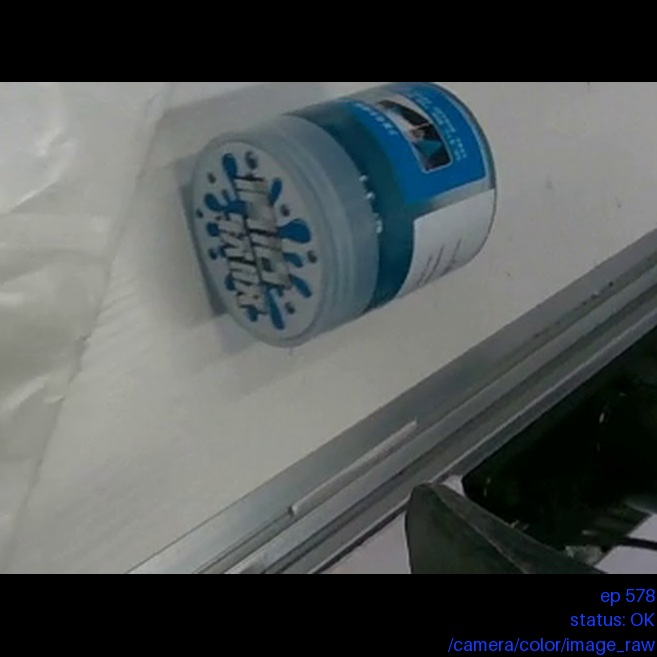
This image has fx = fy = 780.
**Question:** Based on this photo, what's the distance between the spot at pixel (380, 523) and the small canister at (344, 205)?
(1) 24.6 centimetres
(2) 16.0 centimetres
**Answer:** 2

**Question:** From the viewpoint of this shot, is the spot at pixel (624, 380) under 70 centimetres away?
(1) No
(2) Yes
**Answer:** 2

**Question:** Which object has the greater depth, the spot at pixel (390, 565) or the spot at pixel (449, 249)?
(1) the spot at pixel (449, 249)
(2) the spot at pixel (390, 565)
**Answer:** 2

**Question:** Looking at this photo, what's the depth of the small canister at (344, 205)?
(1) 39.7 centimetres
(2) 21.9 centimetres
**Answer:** 2

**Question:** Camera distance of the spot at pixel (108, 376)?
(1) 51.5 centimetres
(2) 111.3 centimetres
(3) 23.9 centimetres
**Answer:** 3

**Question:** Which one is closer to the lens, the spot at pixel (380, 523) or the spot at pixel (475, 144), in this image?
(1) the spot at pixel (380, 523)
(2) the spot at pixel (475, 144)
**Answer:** 2

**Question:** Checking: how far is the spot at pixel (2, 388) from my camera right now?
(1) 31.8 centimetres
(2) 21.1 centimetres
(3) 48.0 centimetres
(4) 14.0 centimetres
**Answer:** 2

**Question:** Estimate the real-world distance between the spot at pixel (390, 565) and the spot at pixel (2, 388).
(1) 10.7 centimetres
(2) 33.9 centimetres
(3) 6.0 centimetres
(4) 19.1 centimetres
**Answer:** 4

